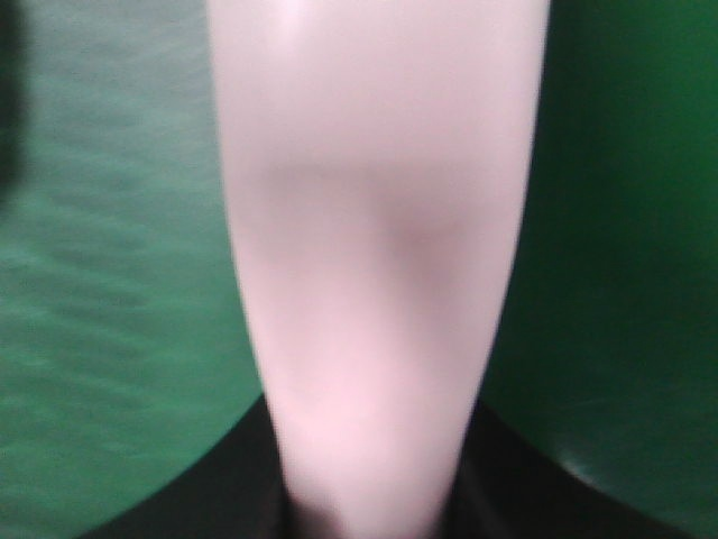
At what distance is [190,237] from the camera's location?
0.594 feet

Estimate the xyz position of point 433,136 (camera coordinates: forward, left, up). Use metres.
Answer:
(0.067, -0.009, 0.014)

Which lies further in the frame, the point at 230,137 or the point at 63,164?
the point at 63,164

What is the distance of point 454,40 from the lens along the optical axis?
0.211 ft

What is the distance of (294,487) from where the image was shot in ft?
0.254

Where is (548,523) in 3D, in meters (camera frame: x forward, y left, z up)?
(0.062, -0.021, -0.031)

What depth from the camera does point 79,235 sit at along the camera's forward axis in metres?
0.183

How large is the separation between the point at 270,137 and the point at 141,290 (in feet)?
0.447

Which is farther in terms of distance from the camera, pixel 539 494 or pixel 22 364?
pixel 22 364

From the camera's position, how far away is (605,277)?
0.581 feet

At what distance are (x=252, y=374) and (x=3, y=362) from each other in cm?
8.9

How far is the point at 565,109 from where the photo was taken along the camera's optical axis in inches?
6.47

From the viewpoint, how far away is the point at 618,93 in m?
0.163

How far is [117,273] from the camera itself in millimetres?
186

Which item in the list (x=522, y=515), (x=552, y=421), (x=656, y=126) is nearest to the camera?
(x=522, y=515)

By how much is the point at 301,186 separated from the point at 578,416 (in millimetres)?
160

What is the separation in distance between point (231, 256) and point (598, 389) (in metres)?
0.130

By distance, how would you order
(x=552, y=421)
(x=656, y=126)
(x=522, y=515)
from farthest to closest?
(x=552, y=421) > (x=656, y=126) > (x=522, y=515)

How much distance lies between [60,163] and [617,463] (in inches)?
8.32

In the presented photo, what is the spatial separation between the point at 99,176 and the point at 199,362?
6.9 centimetres

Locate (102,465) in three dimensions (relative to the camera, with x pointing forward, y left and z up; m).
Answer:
(0.206, 0.094, -0.080)

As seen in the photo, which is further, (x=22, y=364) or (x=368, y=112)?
(x=22, y=364)

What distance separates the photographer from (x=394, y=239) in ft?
0.229
